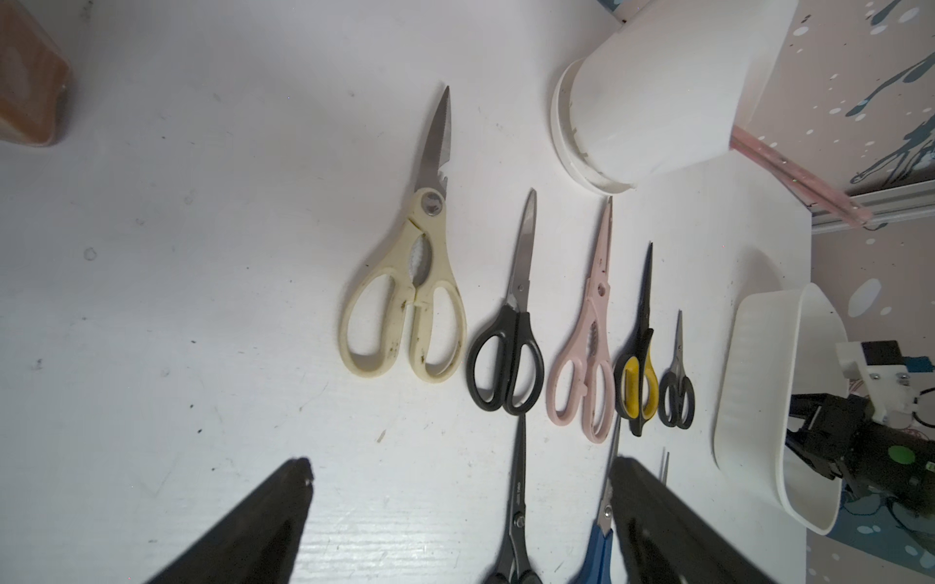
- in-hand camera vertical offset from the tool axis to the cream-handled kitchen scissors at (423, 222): 2.5 centimetres up
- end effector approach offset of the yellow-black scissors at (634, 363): 18.4 centimetres
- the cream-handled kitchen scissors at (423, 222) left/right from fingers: 2.6 centimetres left
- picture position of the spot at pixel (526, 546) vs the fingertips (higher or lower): lower
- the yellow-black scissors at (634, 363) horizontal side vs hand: right
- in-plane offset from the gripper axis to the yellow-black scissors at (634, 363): 16.3 centimetres right and 11.4 centimetres down
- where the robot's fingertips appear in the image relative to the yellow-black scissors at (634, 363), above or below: below
